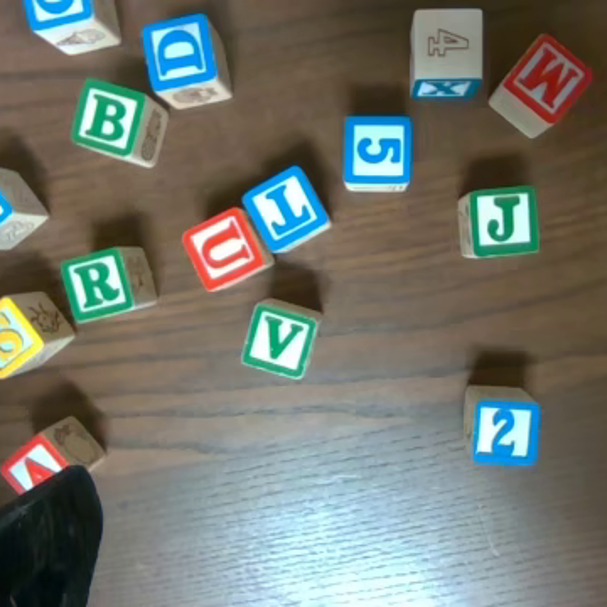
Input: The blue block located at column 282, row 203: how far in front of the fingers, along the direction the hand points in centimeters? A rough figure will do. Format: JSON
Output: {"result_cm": 17}
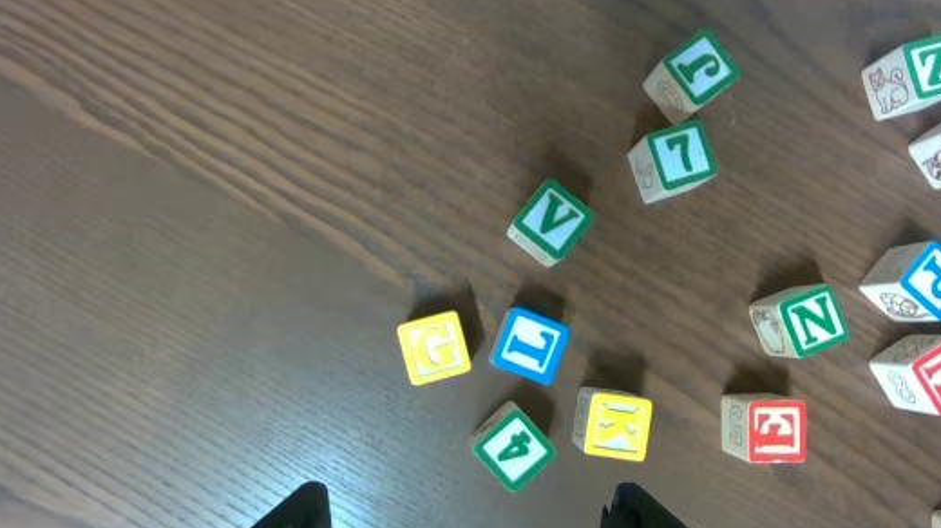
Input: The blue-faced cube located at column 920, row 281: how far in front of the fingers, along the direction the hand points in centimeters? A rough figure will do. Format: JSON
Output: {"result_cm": 20}
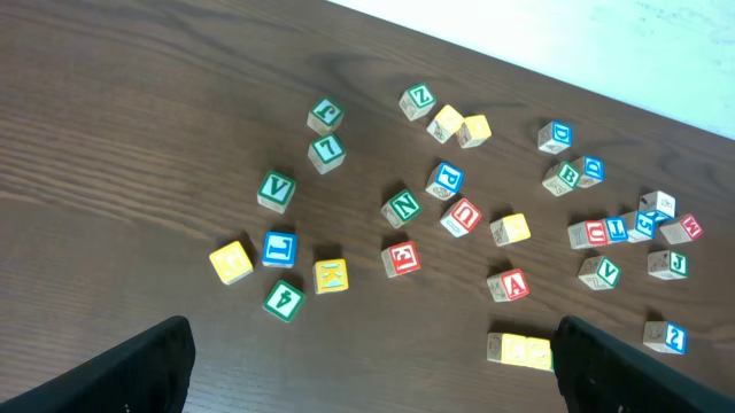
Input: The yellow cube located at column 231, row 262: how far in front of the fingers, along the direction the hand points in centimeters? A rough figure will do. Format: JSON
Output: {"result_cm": 22}
